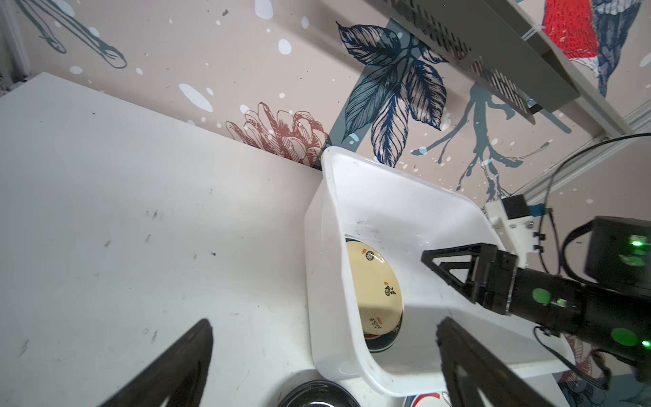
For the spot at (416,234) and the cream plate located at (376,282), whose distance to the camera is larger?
It would be the spot at (416,234).
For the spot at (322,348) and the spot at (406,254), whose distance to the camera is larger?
It would be the spot at (406,254).
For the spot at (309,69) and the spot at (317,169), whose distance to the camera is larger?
It would be the spot at (317,169).
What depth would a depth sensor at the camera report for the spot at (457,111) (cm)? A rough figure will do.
Maybe 53 centimeters.
